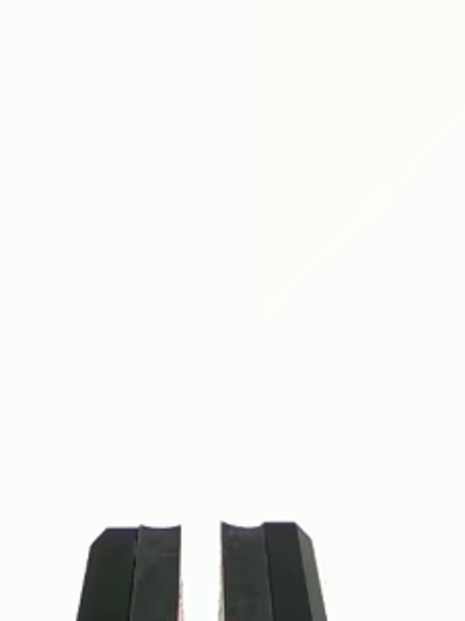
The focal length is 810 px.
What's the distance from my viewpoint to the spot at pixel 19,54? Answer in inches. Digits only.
23.0
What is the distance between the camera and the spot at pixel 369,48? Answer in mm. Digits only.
567
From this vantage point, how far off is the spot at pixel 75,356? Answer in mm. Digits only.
486
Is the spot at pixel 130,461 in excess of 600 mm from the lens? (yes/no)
No
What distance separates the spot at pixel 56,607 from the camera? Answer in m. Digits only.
0.432
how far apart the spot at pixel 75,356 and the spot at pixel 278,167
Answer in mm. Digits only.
179
